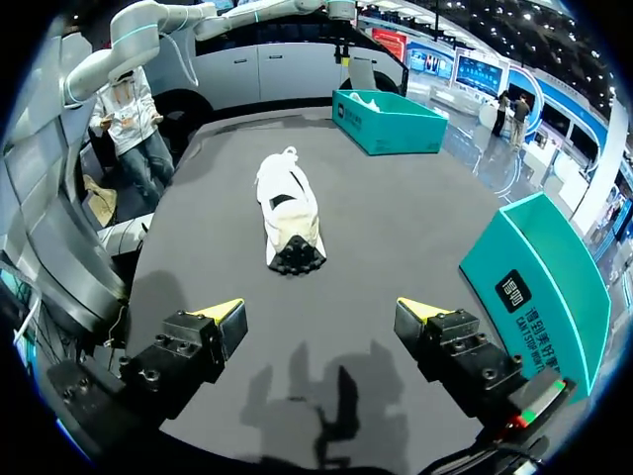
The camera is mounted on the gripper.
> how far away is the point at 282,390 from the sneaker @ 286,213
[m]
0.224 m
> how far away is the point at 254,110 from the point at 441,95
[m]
5.386 m
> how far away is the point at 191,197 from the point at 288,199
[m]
0.309 m
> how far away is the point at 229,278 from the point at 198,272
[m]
0.065 m
